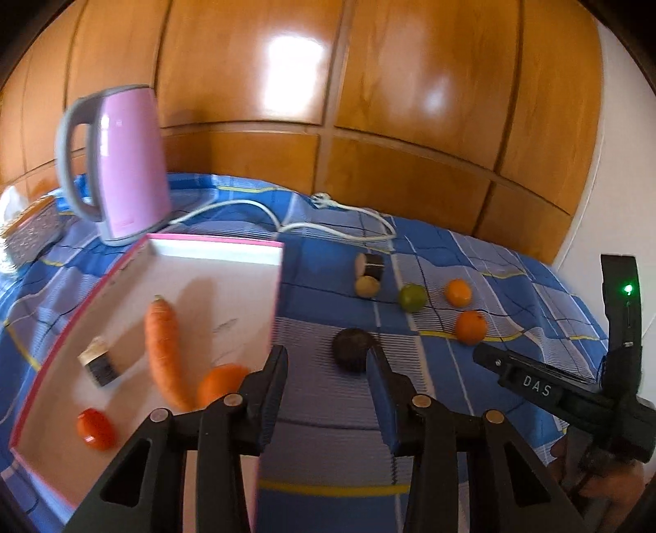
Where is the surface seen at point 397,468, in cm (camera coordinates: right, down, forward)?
(4.8, 12.3, 13.1)

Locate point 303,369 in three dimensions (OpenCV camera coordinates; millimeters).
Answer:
(-18, 66, 191)

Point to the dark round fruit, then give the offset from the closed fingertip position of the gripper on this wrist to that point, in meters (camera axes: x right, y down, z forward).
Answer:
(351, 349), offset (0.021, 0.015, 0.062)

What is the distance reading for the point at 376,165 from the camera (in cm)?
44.7

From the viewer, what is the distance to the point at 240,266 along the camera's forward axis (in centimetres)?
27.7

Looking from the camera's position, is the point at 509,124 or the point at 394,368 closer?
the point at 394,368

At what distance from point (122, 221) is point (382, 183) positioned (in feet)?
1.533

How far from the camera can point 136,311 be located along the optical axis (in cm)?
19.6

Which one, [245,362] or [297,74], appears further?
[297,74]

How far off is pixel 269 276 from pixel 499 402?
27.0 cm

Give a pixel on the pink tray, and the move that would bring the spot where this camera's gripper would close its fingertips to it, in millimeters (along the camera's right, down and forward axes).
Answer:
(213,242), offset (-131, -85, 141)

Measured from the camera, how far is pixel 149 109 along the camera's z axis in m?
0.224

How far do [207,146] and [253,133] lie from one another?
10.3 centimetres

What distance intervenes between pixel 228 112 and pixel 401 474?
572 millimetres

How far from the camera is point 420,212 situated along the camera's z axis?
1.648 feet

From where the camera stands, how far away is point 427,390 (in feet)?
0.622

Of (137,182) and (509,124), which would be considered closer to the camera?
(137,182)

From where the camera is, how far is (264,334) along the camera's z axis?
20.8cm

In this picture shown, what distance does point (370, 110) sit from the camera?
0.380m
